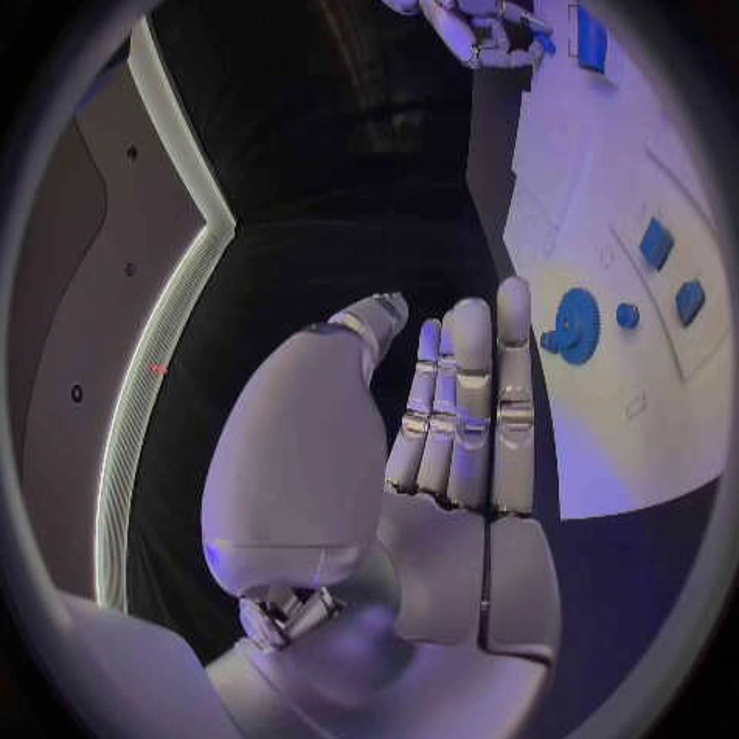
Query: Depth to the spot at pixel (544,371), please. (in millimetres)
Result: The depth is 219 mm.
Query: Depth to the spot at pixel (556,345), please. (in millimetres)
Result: The depth is 168 mm.
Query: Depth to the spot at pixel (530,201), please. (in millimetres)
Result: The depth is 214 mm.
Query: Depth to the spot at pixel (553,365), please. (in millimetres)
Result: The depth is 197 mm.
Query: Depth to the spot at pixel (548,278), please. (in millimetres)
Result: The depth is 196 mm.
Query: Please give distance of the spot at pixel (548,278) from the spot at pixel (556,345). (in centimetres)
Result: That's roughly 8 cm.
